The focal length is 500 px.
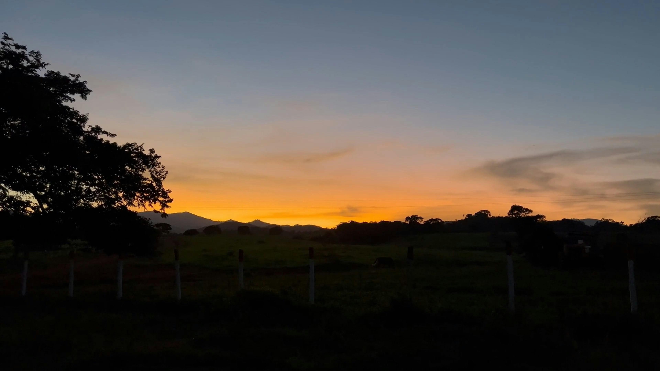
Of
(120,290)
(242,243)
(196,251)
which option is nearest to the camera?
(120,290)

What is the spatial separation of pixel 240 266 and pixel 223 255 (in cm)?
3262

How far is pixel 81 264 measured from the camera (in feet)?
135

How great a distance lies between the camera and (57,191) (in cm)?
1709

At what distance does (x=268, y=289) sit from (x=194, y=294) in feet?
7.10

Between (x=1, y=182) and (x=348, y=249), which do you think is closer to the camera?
(x=1, y=182)

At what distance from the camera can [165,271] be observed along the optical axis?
3322 centimetres

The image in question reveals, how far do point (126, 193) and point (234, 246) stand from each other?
41811 millimetres

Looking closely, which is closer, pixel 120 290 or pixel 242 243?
pixel 120 290

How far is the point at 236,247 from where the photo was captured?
56688 millimetres

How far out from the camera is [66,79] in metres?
17.6

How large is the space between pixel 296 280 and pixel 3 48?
14.1m

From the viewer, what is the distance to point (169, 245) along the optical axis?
65.2 metres

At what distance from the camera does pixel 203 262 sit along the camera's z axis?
3966cm

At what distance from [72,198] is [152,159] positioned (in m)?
2.98

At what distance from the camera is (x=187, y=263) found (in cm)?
3869

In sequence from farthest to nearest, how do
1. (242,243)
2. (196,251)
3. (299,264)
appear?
1. (242,243)
2. (196,251)
3. (299,264)

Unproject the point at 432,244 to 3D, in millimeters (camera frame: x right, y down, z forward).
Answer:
(14232, 8243, 69875)

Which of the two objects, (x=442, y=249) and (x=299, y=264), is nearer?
(x=299, y=264)

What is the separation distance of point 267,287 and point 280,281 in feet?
16.8

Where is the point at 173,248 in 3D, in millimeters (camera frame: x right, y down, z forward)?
(-17769, 7227, 57281)

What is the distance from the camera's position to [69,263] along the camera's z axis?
131ft

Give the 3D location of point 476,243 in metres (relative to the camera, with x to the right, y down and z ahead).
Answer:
(19.63, 7.79, 67.44)
